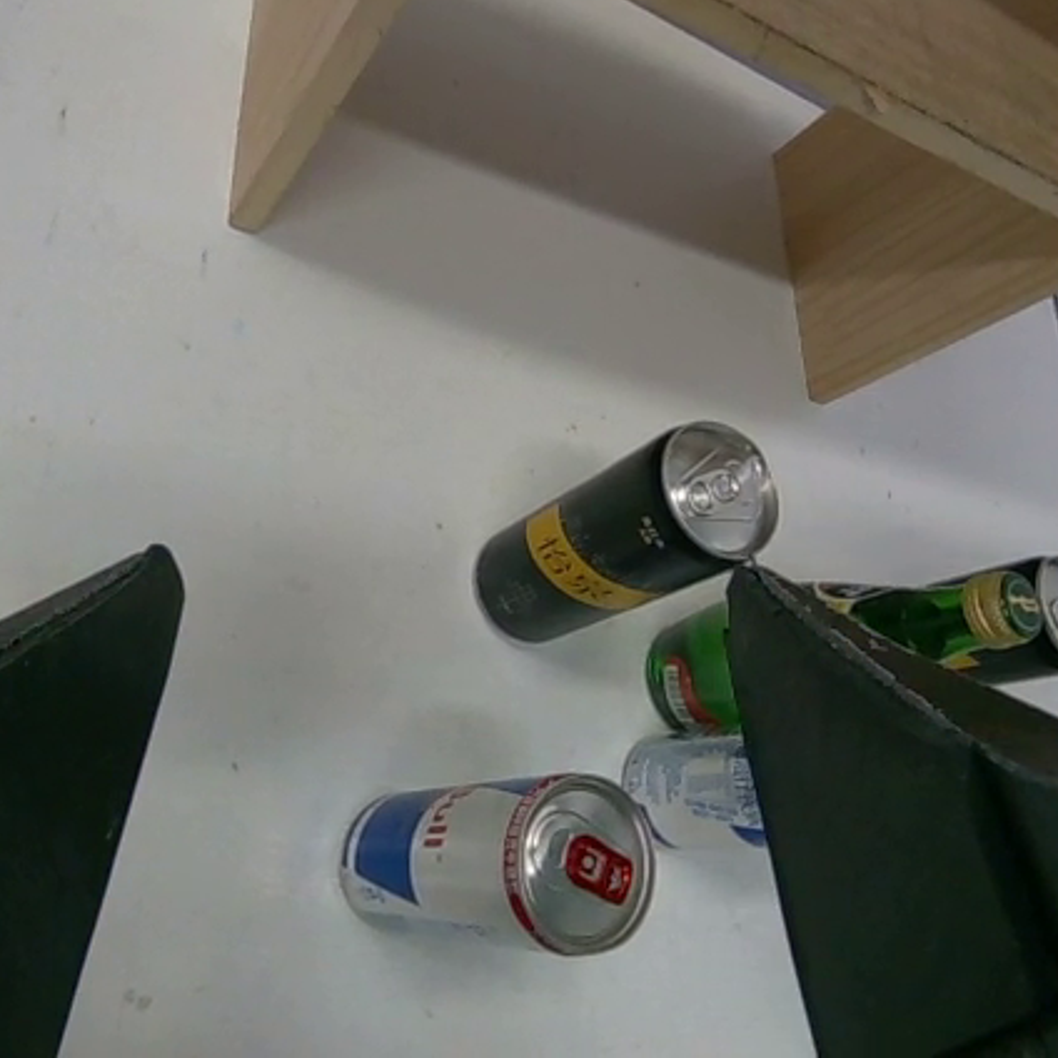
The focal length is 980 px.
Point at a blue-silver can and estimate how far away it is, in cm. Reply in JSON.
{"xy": [505, 859], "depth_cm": 28.9}
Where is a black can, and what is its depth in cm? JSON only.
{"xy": [627, 535], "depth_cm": 36.0}
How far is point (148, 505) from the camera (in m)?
0.393
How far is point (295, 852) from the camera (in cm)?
37.9
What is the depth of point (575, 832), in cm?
29.4
